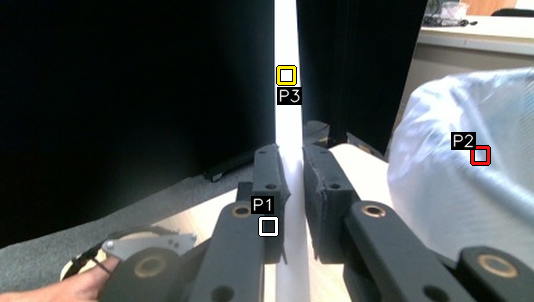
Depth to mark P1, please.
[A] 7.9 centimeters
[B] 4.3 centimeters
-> A
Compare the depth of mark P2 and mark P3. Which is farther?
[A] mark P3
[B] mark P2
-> B
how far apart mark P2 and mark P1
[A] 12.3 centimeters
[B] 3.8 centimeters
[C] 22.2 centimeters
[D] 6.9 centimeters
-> C
